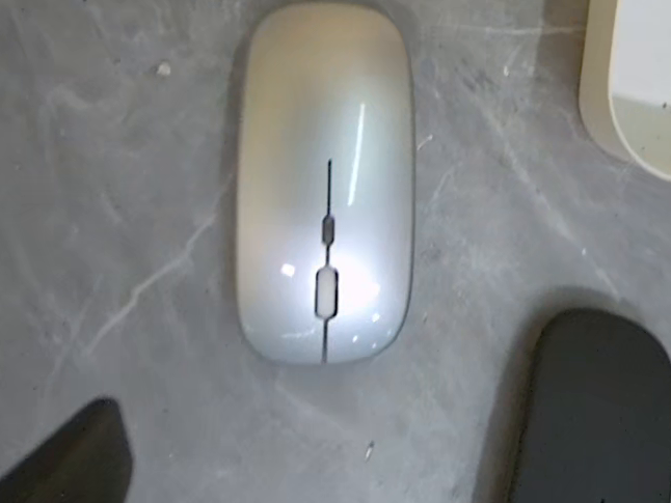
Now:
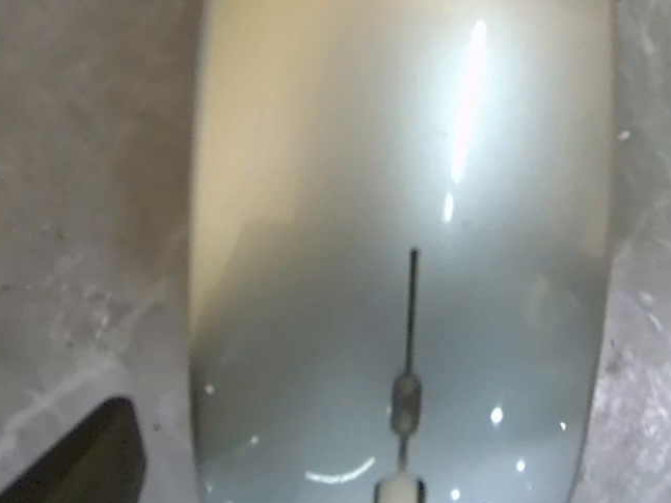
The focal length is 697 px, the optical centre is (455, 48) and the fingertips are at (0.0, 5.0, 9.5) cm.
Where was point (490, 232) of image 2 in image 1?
[363, 169]
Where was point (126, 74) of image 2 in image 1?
[200, 115]
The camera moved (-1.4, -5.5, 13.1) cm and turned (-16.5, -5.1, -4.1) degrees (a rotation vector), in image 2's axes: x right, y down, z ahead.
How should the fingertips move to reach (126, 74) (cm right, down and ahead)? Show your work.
Match in image 1: (200, 115)
Lens distortion: small
Without the rotation = (200, 115) rotated by (16.5, 5.1, 4.1) degrees = (268, -103)
Shift in y = -103 − 74 = -177 px
Pixels from centre = -103 − 48 = -151 px
Depth = (focal length × move down − pixels from centre × move ahead) ÷ shift = (697 × (-5.5) − (-151) × 13.1) ÷ (-177) = (-3833.5 − (-1978.1)) ÷ (-177) = -1855.4 ÷ (-177) = 10.5 cm
Right of the camera = (x − centre x) × depth ÷ focal length = (126 − 455) × 10.5 ÷ 697 = -5.0 cm
Down from the camera = (y − centre y) × depth ÷ focal length = (74 − 48) × 10.5 ÷ 697 = 0.4 cm
Offset = (right, down, depth) − fingertips = (-5.0, 0.4, 10.5) − (0.0, 5.0, 9.5) = (-5.0, -4.6, 1.0) cm
Would the fingertips close on that exact spot? no
